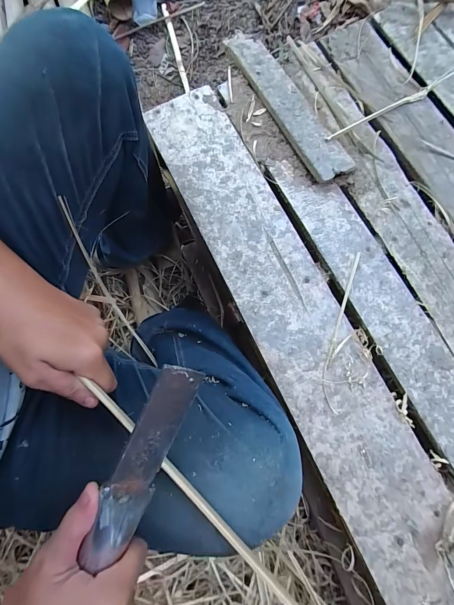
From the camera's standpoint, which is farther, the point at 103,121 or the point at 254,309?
the point at 254,309

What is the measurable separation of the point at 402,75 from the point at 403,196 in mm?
209

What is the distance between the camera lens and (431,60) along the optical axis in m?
0.444

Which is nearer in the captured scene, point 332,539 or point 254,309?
point 254,309

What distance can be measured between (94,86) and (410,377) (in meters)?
0.465

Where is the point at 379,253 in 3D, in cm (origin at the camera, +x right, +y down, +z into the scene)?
(20.6, -7.0, 40.4)

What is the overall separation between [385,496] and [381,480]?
0.054ft

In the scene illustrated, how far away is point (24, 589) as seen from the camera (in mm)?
198

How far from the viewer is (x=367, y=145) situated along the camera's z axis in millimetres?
420

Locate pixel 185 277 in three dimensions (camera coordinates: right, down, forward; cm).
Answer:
(-10.3, -6.5, 69.1)

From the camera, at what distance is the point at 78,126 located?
0.820ft

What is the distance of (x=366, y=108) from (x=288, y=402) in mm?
447

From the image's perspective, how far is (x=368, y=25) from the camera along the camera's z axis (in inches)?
18.12

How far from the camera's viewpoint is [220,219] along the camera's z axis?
1.326 feet

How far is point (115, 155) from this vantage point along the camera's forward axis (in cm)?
30.1

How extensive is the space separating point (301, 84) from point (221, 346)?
1.413 feet

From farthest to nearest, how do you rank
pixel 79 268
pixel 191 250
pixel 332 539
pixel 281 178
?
pixel 191 250
pixel 332 539
pixel 281 178
pixel 79 268

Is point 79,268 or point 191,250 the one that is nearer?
point 79,268

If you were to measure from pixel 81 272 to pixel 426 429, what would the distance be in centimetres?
46.8

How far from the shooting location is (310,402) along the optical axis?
0.373m

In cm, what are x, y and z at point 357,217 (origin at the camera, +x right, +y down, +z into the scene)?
(18.2, -12.2, 41.0)

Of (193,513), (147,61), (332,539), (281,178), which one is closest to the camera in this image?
(193,513)

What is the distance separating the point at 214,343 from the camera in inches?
17.52
